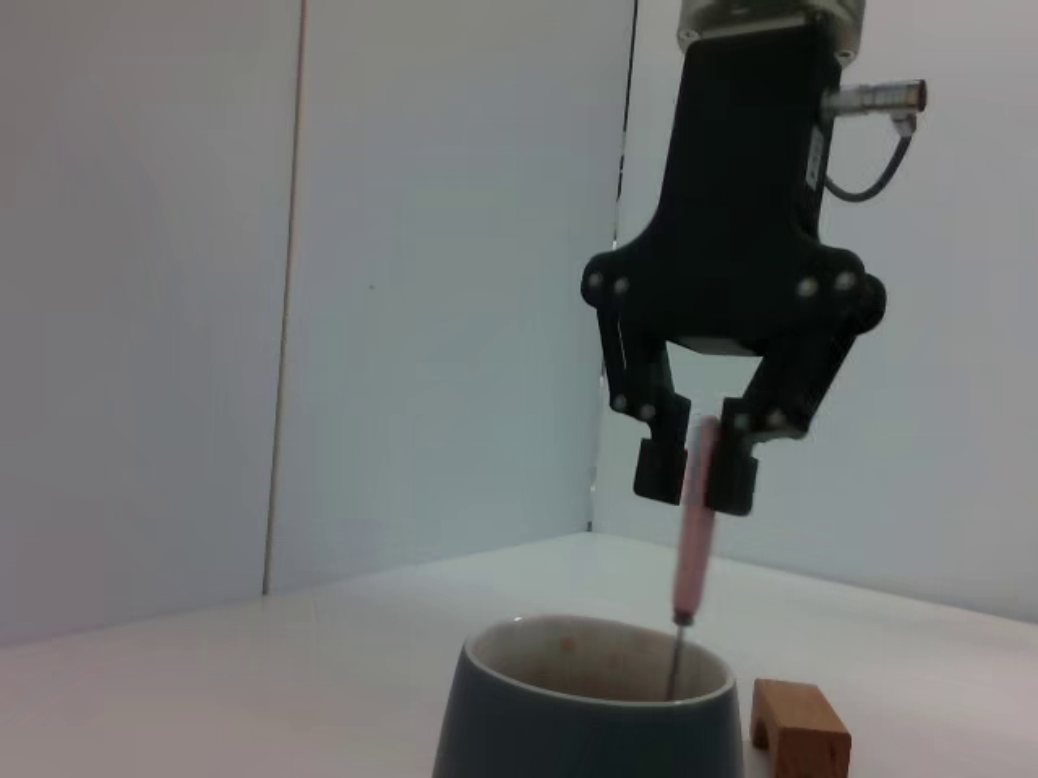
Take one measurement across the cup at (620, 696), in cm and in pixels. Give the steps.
Physical size ≈ 8.3 cm
Opposite edges: (450, 696), (737, 696)
Size in the image = 737 - 450 = 287 px
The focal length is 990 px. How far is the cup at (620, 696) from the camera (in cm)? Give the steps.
Depth = focal length × physical size / size in the image = 990 × 8.3 / 287 = 28.6 cm
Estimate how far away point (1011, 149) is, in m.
0.764
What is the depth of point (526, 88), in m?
0.827
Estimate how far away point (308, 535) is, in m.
0.683
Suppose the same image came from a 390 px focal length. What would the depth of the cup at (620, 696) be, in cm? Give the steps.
Depth = focal length × physical size / size in the image = 390 × 8.3 / 287 = 11.3 cm
